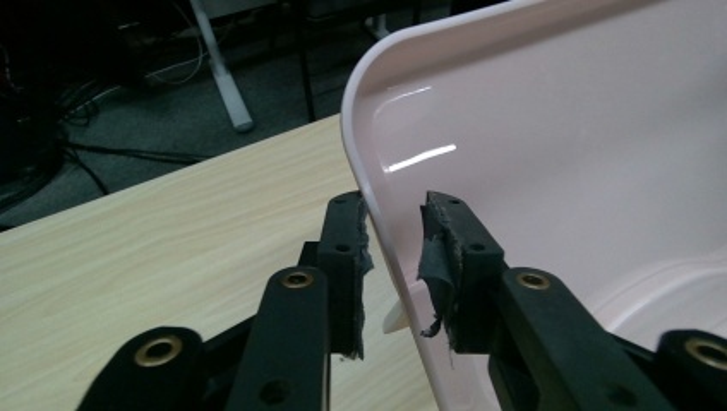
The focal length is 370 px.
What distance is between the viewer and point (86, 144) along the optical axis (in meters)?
1.371

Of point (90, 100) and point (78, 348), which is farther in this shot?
point (90, 100)

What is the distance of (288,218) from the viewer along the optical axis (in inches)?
14.15

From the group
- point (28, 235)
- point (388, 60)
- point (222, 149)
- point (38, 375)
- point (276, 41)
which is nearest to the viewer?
point (388, 60)

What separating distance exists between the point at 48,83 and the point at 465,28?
1.906 m

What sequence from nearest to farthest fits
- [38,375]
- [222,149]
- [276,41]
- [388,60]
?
1. [388,60]
2. [38,375]
3. [222,149]
4. [276,41]

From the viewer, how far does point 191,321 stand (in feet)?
0.982

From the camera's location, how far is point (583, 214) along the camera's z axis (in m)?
0.172

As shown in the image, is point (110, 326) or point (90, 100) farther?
point (90, 100)

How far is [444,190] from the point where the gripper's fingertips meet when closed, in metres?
0.045

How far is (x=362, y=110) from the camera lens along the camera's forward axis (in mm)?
131

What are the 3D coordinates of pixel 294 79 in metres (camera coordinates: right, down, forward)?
(-0.295, -0.538, 1.583)

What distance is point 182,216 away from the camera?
14.34 inches

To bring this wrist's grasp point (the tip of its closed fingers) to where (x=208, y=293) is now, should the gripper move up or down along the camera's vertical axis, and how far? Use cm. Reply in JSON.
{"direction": "down", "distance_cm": 6.7}

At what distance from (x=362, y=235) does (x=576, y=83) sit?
0.140 meters

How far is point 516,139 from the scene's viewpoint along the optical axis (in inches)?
6.36

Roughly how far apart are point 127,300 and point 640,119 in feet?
1.239

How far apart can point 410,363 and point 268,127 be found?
1.263 meters

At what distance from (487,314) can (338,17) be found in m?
1.184

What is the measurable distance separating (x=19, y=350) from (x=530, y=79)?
401 millimetres

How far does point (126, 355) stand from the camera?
5.5 centimetres

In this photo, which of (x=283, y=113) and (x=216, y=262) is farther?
(x=283, y=113)

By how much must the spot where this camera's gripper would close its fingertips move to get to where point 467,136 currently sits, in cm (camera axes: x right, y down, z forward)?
(3.3, -3.6, 3.8)

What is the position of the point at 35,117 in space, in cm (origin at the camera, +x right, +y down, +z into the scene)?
(-112.2, -30.3, 126.3)

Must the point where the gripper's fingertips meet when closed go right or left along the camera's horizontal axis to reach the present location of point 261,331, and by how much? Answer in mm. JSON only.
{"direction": "left", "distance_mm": 25}

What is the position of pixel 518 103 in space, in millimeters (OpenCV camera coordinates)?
(67, -44, 161)

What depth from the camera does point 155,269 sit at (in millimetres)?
329
